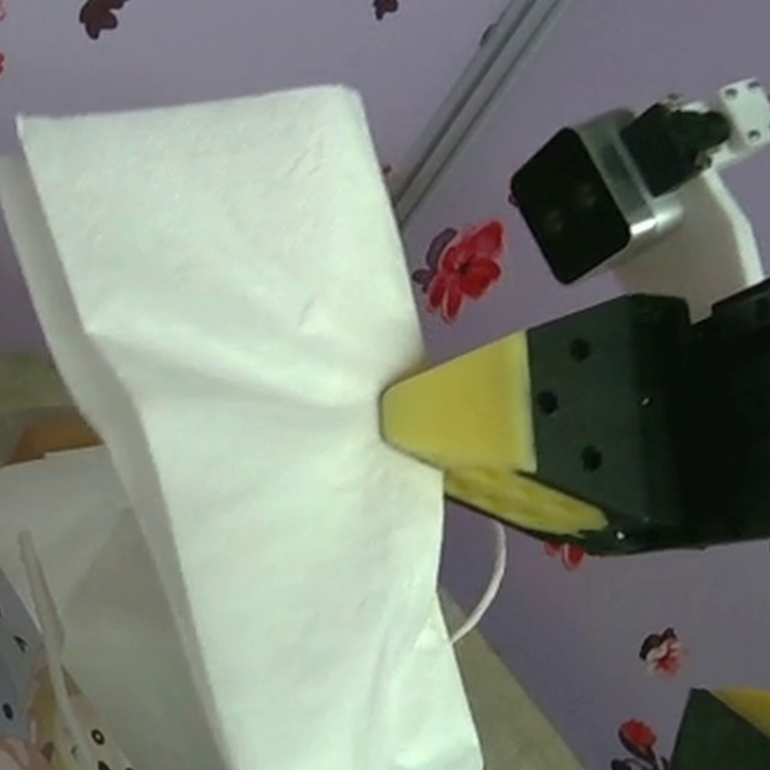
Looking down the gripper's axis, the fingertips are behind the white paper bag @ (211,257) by 5.4 inches.
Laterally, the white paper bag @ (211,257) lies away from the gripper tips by 0.7 inches to the left.
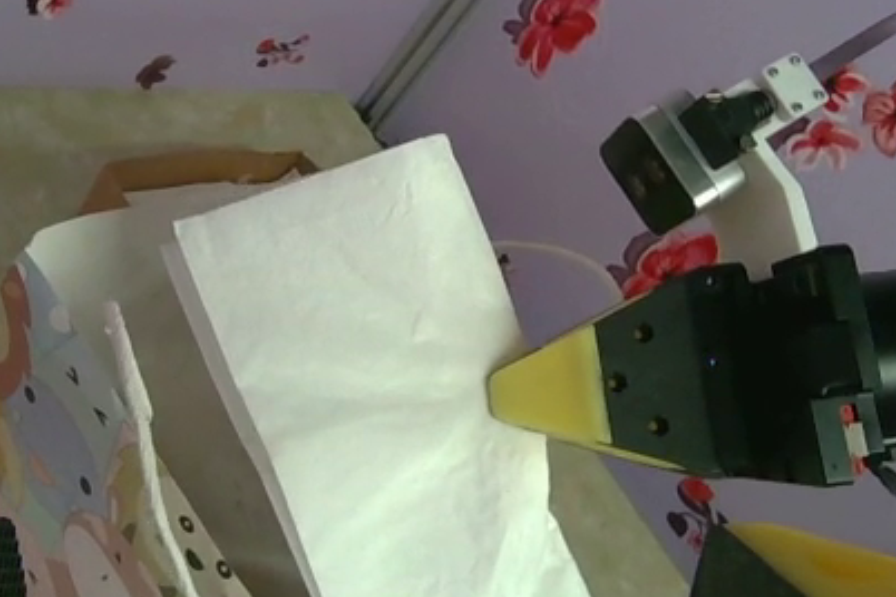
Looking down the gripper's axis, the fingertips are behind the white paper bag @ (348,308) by 6.2 inches.
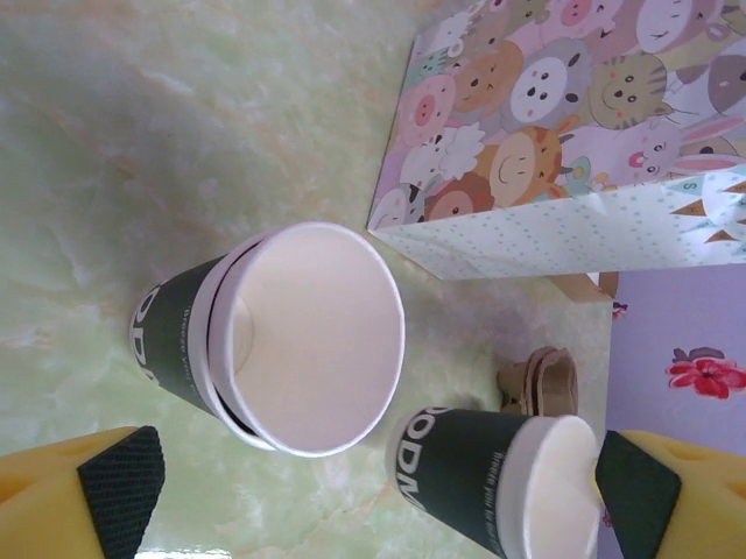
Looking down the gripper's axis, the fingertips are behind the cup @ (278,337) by 5.3 inches.
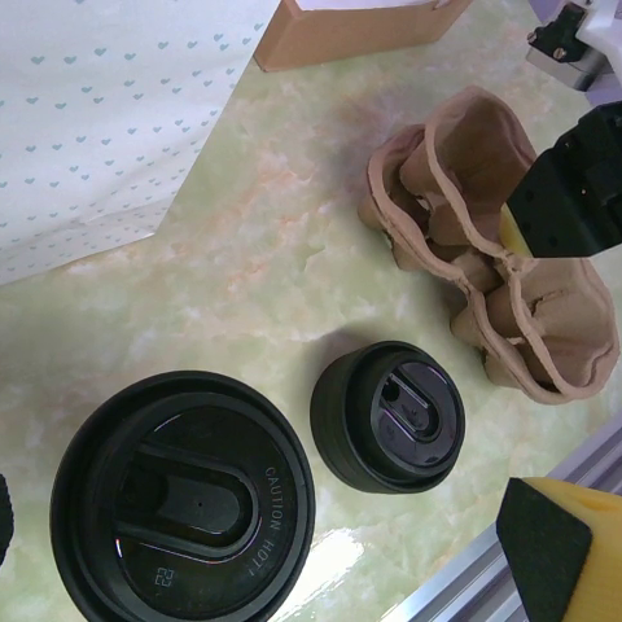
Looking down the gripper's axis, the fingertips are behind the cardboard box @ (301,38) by 13.5 inches.
